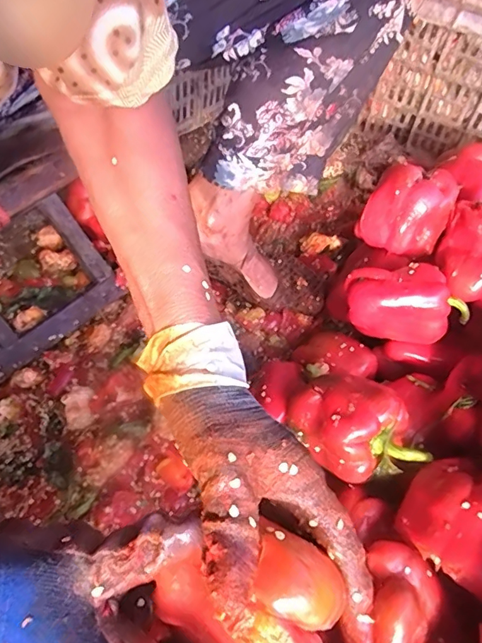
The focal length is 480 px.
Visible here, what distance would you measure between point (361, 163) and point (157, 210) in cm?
62.3

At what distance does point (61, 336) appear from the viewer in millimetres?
558

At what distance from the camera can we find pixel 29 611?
20.2 cm

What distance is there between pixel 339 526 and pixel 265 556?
4.8cm

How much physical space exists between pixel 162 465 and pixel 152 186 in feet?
0.944

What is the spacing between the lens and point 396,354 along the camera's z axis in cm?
52.5

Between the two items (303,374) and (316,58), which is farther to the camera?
(303,374)

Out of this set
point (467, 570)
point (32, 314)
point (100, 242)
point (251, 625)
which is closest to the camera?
point (251, 625)

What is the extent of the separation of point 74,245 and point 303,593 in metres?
0.494

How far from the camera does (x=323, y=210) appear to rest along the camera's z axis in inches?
29.17

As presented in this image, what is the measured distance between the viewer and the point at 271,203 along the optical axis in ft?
2.406

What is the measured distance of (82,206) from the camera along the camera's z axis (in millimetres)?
596

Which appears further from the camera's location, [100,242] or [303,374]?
[100,242]

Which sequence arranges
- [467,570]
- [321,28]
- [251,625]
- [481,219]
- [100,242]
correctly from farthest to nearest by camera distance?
[100,242] > [481,219] > [321,28] > [467,570] > [251,625]

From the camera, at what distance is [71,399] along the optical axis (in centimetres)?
47.2

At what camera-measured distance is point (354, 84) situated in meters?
0.463

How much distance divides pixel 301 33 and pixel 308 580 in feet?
1.336

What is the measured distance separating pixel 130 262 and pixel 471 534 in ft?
1.002

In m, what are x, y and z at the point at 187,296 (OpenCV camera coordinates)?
(-0.031, -0.015, 0.278)

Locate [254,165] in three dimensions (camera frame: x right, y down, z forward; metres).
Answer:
(0.014, -0.161, 0.490)

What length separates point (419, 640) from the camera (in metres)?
0.330

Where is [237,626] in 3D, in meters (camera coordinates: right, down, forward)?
(-0.002, 0.134, 0.209)

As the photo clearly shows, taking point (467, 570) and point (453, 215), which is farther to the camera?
point (453, 215)
